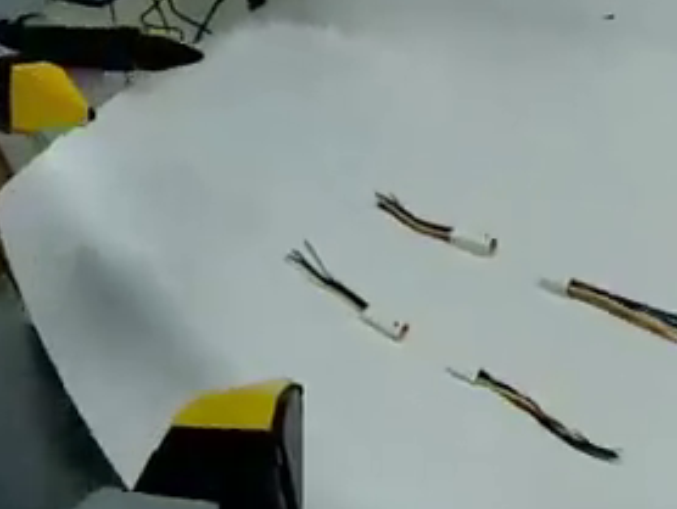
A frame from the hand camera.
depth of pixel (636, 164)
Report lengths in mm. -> 298 mm from the camera.
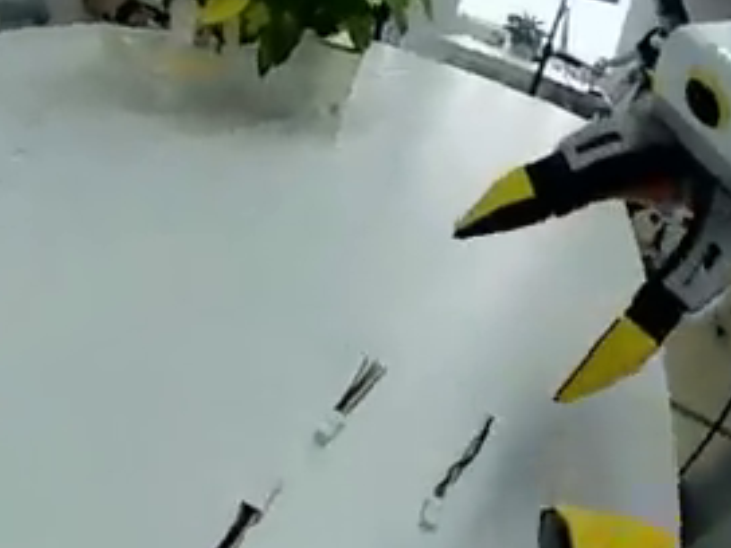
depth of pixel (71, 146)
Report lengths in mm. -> 494 mm from the camera.
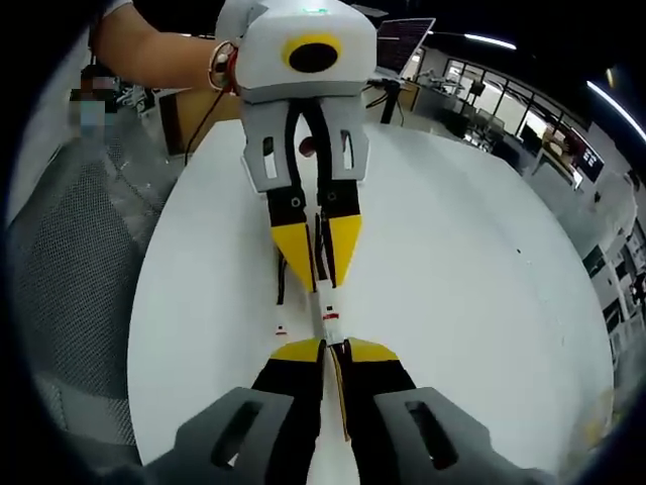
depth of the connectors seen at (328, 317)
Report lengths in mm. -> 137 mm from the camera.
